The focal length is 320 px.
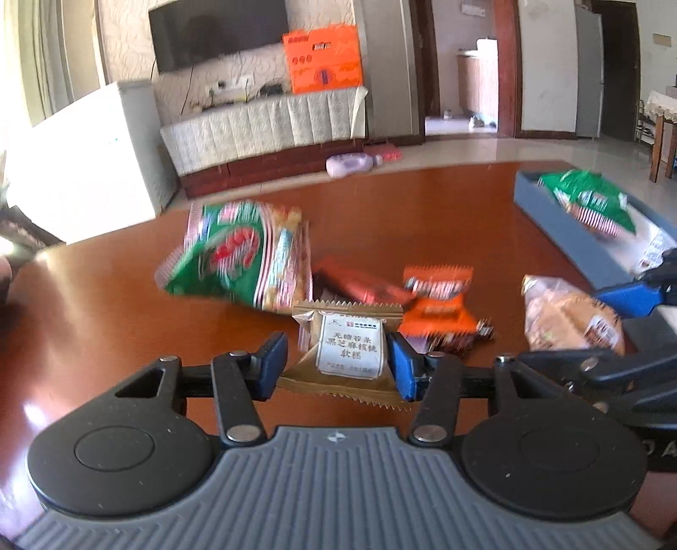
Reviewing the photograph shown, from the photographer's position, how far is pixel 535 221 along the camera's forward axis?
32.2 cm

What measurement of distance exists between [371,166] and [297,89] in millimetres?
633

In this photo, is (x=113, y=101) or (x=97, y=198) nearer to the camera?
(x=113, y=101)

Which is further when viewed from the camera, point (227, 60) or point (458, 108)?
point (458, 108)

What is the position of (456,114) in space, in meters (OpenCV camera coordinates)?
(1.384, -1.783, 3.296)

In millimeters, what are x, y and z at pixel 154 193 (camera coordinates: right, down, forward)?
(-1092, -417, 1592)

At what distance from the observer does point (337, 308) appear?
15.4 centimetres

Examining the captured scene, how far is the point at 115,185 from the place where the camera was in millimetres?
1428

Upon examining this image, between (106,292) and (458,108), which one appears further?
(458,108)

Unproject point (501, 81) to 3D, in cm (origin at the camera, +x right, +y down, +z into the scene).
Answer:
(143.5, -163.1, 219.7)

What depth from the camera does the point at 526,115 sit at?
7.325 ft

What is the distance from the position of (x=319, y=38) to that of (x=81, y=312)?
1.69 metres

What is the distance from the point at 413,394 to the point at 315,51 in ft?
5.91

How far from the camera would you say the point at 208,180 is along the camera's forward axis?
1778 millimetres

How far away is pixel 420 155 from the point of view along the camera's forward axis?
1.98 metres

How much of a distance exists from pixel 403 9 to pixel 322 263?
225.4 cm

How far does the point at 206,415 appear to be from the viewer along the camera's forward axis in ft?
0.59

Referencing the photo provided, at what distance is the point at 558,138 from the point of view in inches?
93.47

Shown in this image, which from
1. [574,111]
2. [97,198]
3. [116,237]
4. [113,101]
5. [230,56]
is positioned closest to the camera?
[116,237]

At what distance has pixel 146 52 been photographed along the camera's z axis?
151.7cm

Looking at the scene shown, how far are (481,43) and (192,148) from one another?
2951mm

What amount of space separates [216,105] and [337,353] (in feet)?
7.33

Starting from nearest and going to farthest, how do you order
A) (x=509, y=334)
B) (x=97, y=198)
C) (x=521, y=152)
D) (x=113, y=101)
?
(x=509, y=334) < (x=113, y=101) < (x=97, y=198) < (x=521, y=152)
